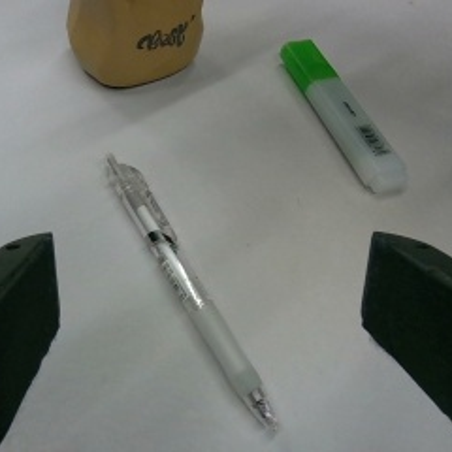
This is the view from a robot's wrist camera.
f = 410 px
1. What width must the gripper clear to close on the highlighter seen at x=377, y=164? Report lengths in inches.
0.9in
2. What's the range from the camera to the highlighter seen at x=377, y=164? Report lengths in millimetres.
221mm
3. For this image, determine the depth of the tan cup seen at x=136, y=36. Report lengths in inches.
8.7in
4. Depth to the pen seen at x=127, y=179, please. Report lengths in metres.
0.207m
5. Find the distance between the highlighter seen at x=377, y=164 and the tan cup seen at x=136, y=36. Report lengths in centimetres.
14.9cm
